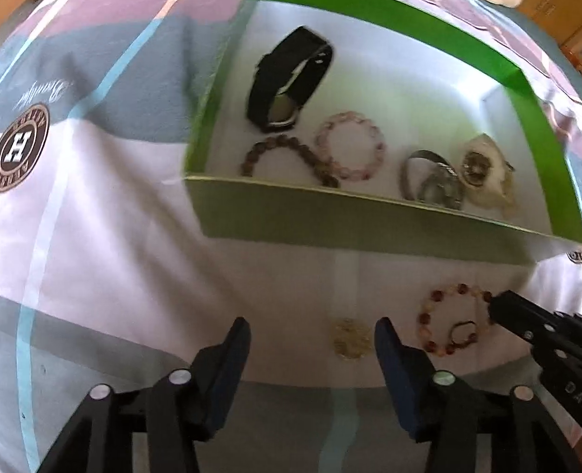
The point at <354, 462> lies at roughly 131 mm from the camera.
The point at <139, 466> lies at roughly 108 mm from the camera.
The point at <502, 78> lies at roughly 213 mm from the camera.
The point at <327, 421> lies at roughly 137 mm from the camera.
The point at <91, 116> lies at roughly 157 mm from the camera.
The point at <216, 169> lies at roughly 168 mm from the camera.
